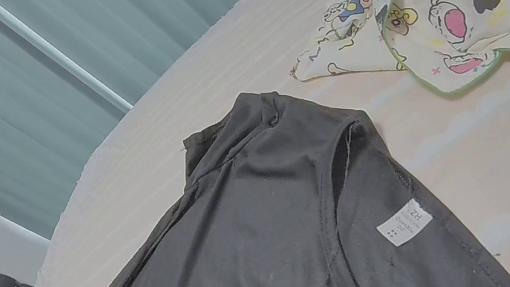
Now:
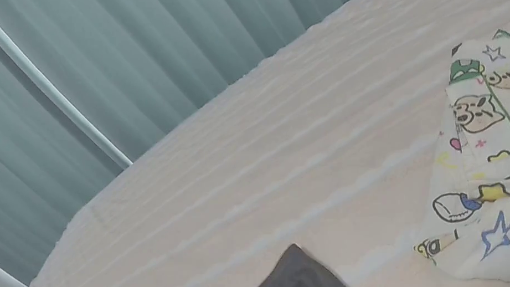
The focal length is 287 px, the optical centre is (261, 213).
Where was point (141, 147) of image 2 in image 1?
[141, 92]
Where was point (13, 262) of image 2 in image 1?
[34, 219]
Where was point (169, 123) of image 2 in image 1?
[161, 66]
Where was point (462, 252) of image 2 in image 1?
[303, 67]
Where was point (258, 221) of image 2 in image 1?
[227, 95]
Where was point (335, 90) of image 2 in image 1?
[278, 16]
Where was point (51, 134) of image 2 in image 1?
[59, 93]
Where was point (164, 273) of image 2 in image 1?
[174, 141]
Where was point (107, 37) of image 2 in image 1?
[100, 0]
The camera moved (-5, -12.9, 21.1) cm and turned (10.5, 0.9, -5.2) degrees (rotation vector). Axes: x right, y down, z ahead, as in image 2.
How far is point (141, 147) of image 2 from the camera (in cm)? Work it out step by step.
Same point in image 1: (141, 92)
Lens distortion: too large to triangulate
Depth ≈ 136.9 cm
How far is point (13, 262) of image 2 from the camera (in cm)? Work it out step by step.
Same point in image 1: (34, 219)
Lens distortion: too large to triangulate
Depth ≈ 178.2 cm
